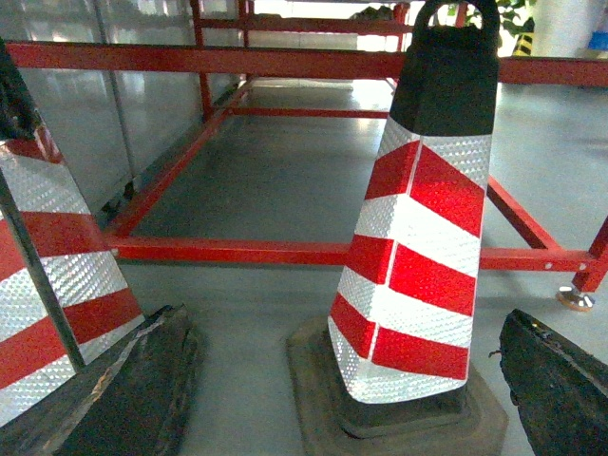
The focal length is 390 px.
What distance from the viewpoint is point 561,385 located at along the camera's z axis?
0.08 m

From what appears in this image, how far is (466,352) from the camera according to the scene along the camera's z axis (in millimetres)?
608

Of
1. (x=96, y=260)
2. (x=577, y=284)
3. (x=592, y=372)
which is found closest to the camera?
(x=592, y=372)

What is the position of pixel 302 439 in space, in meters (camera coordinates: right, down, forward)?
(-0.018, 0.339, 0.640)

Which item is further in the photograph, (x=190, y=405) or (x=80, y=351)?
(x=190, y=405)

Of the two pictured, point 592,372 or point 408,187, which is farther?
point 408,187

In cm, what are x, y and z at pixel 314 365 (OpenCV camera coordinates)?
(0.3, 25.5, 76.3)

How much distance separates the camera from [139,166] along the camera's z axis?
1396 millimetres

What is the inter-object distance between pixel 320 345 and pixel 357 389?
0.673 ft

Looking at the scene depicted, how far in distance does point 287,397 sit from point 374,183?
0.44m

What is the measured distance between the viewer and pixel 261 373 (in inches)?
30.37

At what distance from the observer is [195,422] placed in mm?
678

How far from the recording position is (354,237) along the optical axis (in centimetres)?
62.8

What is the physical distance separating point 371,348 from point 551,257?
0.59 meters

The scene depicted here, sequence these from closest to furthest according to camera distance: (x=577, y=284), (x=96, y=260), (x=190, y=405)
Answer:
1. (x=96, y=260)
2. (x=190, y=405)
3. (x=577, y=284)

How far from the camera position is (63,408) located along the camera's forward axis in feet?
0.21

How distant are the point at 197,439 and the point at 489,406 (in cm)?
52.1

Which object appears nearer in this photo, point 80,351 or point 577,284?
point 80,351

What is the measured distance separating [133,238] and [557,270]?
1.02 metres

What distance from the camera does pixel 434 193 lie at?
47.9 cm

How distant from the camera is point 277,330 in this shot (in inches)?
34.40

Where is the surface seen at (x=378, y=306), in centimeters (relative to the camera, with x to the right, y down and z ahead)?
(9.2, 9.8, 54.3)

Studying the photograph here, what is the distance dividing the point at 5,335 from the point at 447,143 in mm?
580
